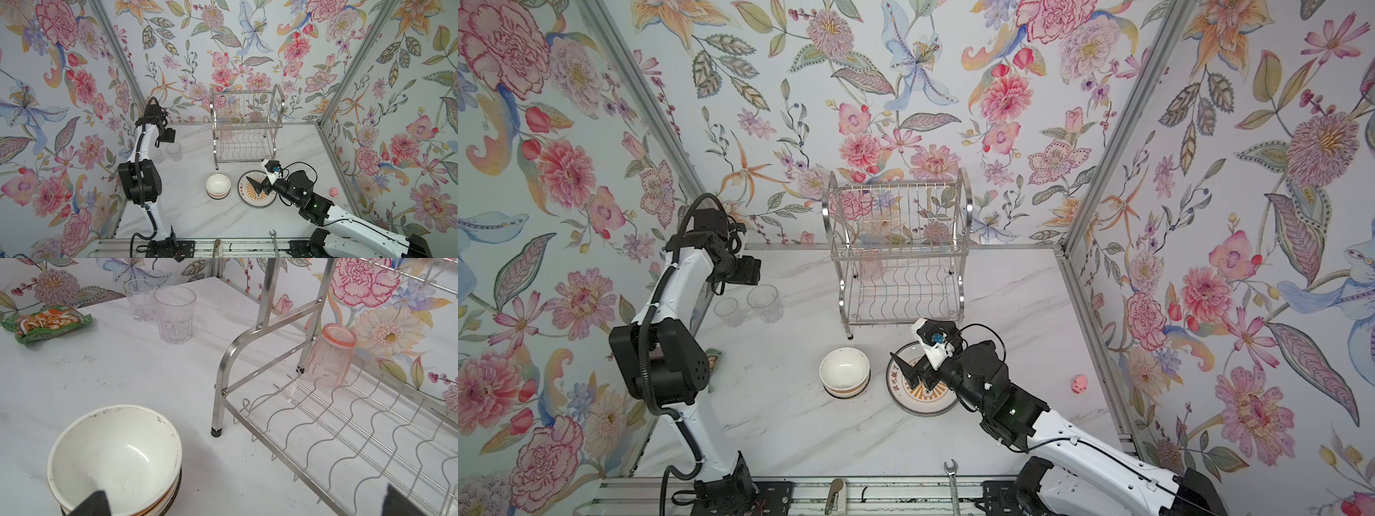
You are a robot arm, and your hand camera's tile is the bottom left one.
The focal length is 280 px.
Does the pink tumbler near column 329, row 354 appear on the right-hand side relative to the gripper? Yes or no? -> yes
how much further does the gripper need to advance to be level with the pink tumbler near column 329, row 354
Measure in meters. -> 0.326
